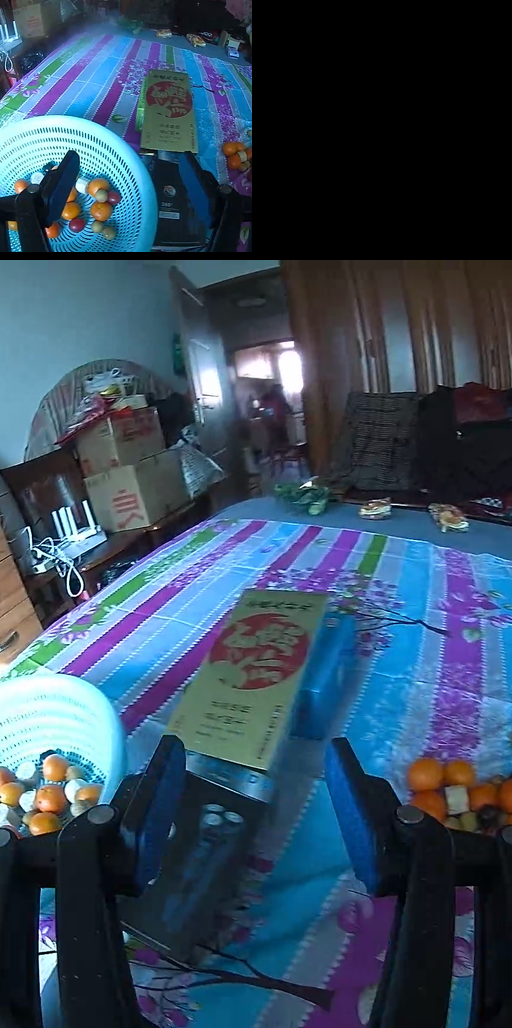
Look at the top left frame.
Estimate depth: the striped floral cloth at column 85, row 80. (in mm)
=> 625mm
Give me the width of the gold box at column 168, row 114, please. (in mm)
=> 138mm
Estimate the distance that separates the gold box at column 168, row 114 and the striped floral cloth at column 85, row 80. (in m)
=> 0.38m
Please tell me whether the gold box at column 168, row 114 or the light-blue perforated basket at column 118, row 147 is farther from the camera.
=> The gold box
